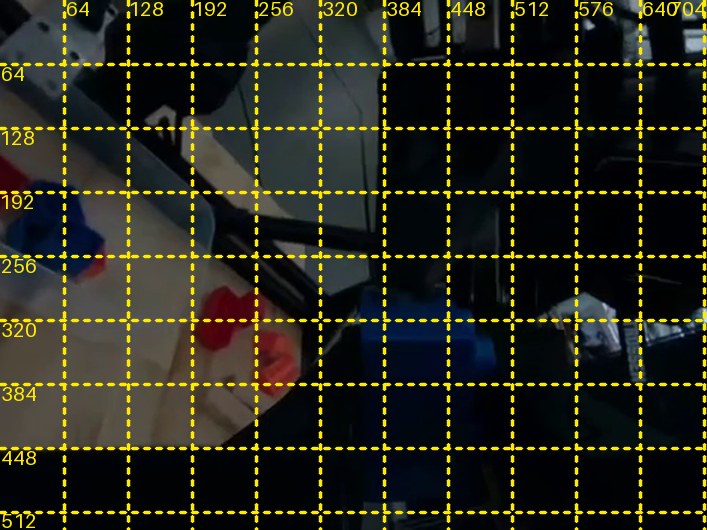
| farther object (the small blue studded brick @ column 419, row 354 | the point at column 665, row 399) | the point at column 665, row 399 |
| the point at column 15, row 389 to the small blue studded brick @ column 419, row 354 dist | 345 mm |
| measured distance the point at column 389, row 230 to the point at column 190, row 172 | 496 mm |
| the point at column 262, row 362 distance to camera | 545 mm |
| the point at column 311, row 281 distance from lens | 660 mm |
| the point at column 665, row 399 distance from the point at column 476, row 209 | 1742 mm |
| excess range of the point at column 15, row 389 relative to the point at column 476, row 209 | 213 mm |
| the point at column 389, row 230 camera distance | 109 mm |
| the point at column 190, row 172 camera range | 555 mm |
